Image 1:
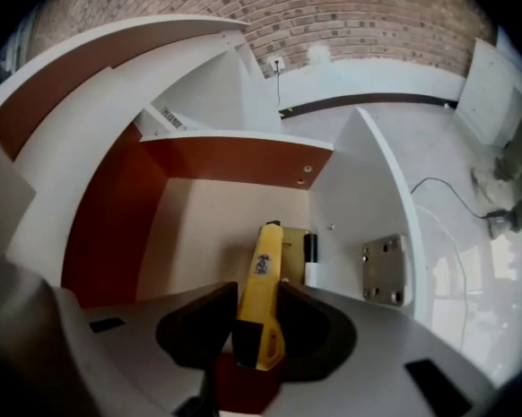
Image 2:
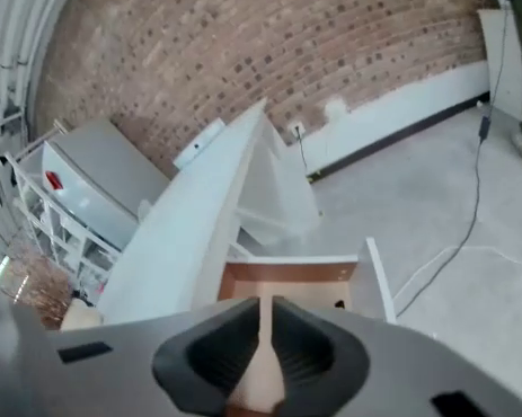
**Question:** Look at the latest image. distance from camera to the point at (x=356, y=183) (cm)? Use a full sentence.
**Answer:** Measured from the camera, the point at (x=356, y=183) is 111.1 centimeters away.

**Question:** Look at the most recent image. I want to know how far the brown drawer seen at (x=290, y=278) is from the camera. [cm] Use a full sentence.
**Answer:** The camera sees the brown drawer seen at (x=290, y=278) at a depth of 39.0 centimeters.

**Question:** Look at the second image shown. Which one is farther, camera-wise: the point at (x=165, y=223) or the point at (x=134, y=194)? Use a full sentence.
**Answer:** Between the point at (x=165, y=223) and the point at (x=134, y=194), the object deeper in the scene is the point at (x=134, y=194).

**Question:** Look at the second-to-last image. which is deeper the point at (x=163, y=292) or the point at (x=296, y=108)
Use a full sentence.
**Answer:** Between the point at (x=163, y=292) and the point at (x=296, y=108), the greater distance from the camera belongs to the point at (x=296, y=108).

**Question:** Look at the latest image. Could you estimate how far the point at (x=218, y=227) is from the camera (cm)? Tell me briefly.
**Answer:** The point at (x=218, y=227) is at a depth of 23.4 centimeters.

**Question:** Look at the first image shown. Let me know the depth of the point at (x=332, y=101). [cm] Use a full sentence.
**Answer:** From the lens, the point at (x=332, y=101) is about 88.4 centimeters away.

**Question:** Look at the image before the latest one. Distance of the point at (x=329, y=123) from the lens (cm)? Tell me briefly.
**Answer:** The depth at the point at (x=329, y=123) is 87.7 centimeters.

